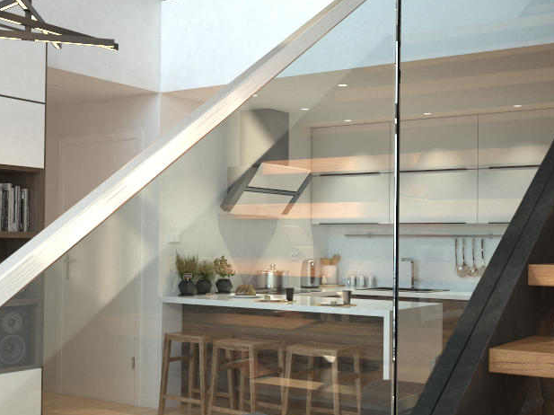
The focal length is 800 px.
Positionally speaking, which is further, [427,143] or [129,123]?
[129,123]

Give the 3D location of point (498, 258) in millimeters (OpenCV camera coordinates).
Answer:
(518, 118, 1830)

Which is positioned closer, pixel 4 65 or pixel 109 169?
pixel 4 65

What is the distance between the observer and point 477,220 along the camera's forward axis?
1725mm

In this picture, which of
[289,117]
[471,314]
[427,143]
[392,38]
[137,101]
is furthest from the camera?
[137,101]

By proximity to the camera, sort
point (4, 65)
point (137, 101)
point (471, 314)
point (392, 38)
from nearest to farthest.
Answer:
1. point (392, 38)
2. point (471, 314)
3. point (4, 65)
4. point (137, 101)

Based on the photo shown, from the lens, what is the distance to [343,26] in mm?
1276

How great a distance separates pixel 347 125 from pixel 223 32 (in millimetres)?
4702

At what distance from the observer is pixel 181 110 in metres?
6.35

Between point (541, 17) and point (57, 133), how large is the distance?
5376 mm

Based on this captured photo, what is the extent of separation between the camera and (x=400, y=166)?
56.4 inches

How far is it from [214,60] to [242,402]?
5.00 meters

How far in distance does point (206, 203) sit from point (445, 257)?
0.73 m

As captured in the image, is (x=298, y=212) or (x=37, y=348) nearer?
(x=37, y=348)

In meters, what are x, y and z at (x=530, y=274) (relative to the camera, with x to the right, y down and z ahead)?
(0.60, 0.16, 1.86)

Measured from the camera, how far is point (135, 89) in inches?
238

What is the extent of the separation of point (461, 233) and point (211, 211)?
80 cm

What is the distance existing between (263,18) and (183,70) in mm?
790

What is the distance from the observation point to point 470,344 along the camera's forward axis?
1665 millimetres

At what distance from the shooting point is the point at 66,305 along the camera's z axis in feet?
2.70

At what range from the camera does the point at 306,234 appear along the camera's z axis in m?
1.18

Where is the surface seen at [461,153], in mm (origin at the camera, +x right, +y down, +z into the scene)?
(386, -114, 1656)

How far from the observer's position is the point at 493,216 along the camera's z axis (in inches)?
71.1
